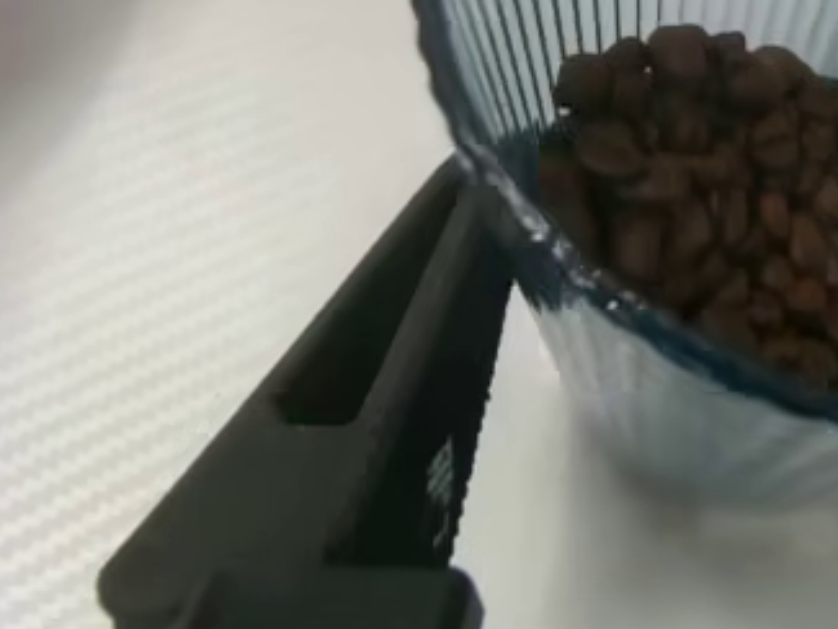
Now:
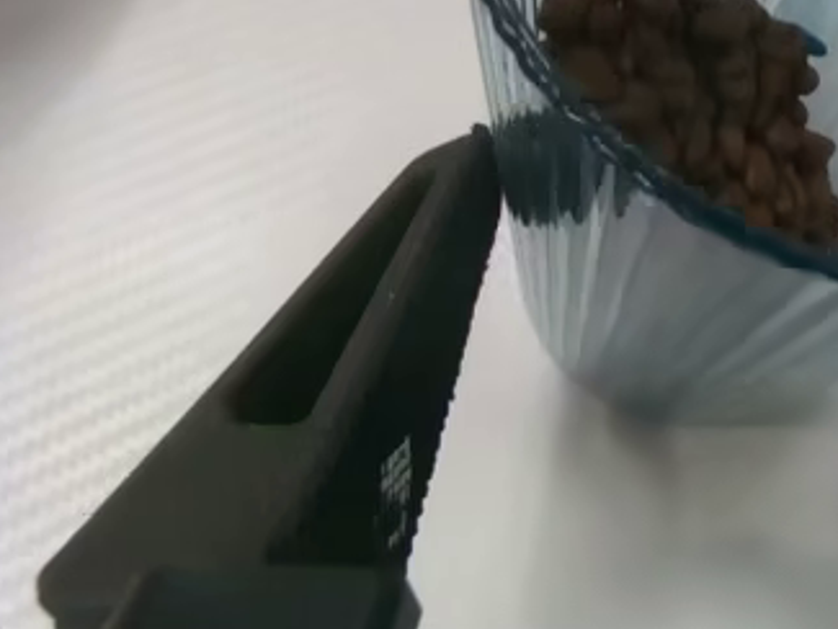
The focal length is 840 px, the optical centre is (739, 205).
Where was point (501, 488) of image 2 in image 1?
[517, 576]
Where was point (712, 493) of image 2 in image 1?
[739, 575]
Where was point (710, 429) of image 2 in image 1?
[736, 505]
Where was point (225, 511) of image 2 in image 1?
on the gripper
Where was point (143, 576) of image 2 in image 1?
on the gripper
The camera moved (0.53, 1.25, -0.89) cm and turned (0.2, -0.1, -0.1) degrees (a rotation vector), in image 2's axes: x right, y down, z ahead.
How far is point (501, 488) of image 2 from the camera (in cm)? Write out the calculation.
In image 1: (517, 576)
Lens distortion: small
With the camera's turn undone = (517, 576) rotated by (-0.2, 0.1, 0.1) degrees = (518, 579)
Shift in y = 579 - 488 = 91 px
Pixels from centre = 579 - 205 = 374 px
Depth = (focal length * move down - pixels from centre * move ahead) / shift = (840 * 1.25 - 374 * (-0.89)) / 91 = (1050 - (-332.86)) / 91 = 1382.86 / 91 = 15.2 cm
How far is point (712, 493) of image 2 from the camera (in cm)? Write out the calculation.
In image 1: (739, 575)
Lens distortion: small
With the camera's turn undone = (739, 575) rotated by (-0.2, 0.1, 0.1) degrees = (740, 579)
Shift in y = 579 - 493 = 86 px
Pixels from centre = 579 - 205 = 374 px
Depth = (focal length * move down - pixels from centre * move ahead) / shift = (840 * 1.25 - 374 * (-0.89)) / 86 = (1050 - (-332.86)) / 86 = 1382.86 / 86 = 16.1 cm
